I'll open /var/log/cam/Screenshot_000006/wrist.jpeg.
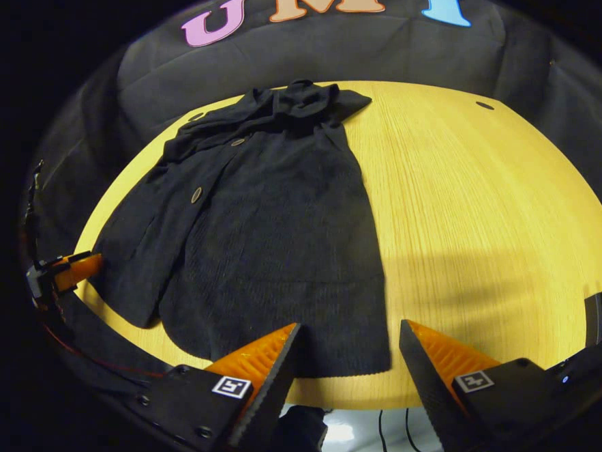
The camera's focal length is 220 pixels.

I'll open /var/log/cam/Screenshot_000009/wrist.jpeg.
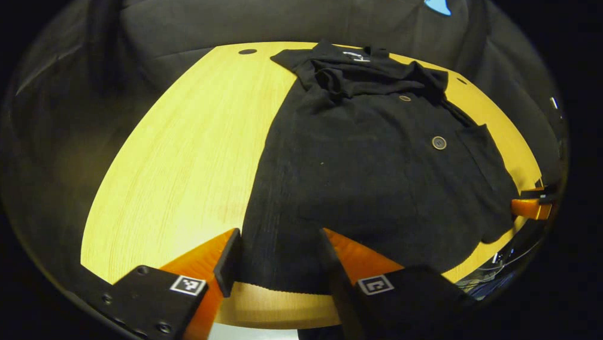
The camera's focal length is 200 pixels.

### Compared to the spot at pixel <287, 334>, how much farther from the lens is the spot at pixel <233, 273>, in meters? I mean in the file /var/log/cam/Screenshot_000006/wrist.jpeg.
0.045

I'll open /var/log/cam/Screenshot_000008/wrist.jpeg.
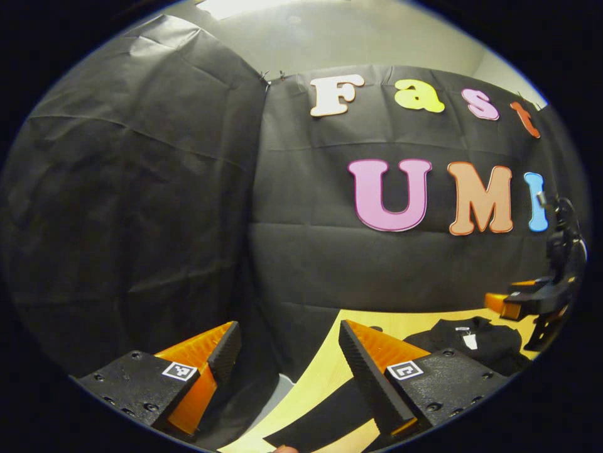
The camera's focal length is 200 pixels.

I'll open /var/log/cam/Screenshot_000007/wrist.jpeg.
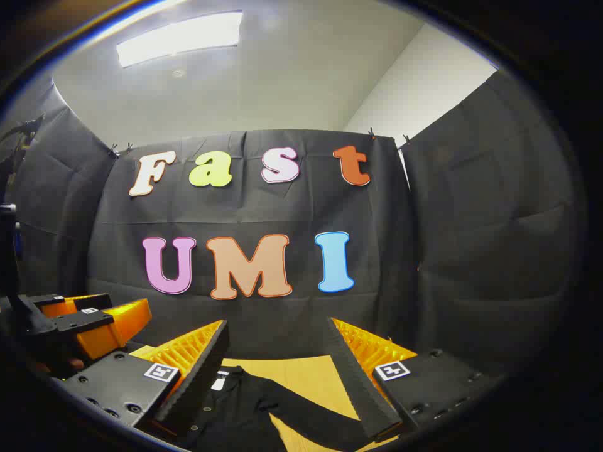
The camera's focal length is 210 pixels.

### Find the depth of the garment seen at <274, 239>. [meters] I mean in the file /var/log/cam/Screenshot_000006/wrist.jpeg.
0.179

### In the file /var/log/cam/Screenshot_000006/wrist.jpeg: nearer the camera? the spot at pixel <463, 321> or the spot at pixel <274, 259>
spot at pixel <463, 321>

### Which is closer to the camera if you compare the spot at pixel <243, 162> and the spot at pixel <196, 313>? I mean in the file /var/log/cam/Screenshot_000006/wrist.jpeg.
spot at pixel <196, 313>

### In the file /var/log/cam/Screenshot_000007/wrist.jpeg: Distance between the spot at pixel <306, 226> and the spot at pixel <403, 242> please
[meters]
0.503

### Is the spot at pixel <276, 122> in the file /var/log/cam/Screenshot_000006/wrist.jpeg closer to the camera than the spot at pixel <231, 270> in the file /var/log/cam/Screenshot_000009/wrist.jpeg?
Nope

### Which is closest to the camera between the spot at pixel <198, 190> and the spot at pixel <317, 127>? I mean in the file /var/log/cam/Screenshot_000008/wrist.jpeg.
spot at pixel <198, 190>

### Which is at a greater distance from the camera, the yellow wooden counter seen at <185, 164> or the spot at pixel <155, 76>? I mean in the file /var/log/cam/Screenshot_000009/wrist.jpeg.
spot at pixel <155, 76>

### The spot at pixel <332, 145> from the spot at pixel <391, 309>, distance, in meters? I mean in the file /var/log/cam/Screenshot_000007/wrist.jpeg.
1.029

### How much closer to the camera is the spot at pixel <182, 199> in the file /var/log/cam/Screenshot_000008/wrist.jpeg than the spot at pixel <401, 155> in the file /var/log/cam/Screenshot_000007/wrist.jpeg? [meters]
0.743

